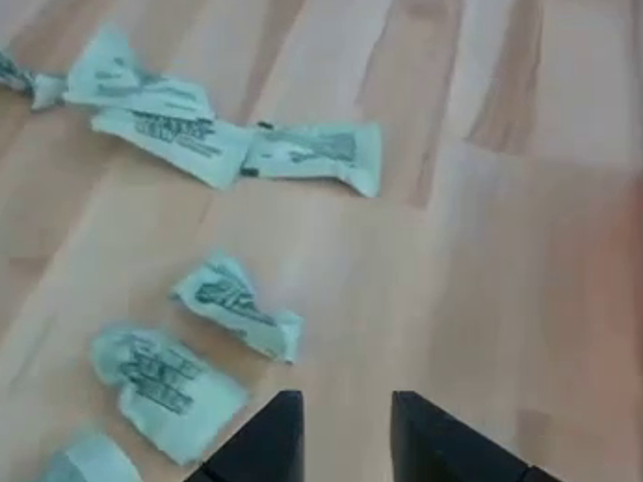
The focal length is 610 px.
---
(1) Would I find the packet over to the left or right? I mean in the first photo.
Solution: Left.
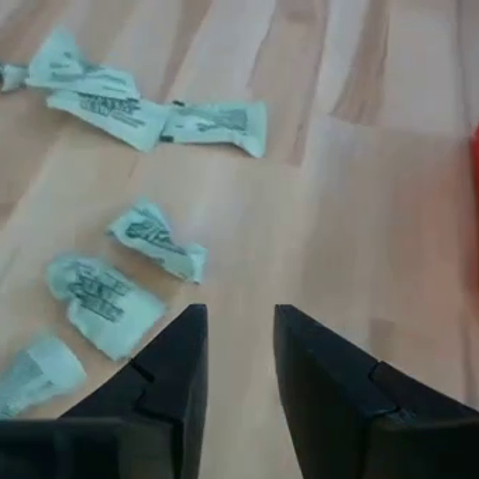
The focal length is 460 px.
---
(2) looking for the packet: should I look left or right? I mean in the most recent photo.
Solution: Left.
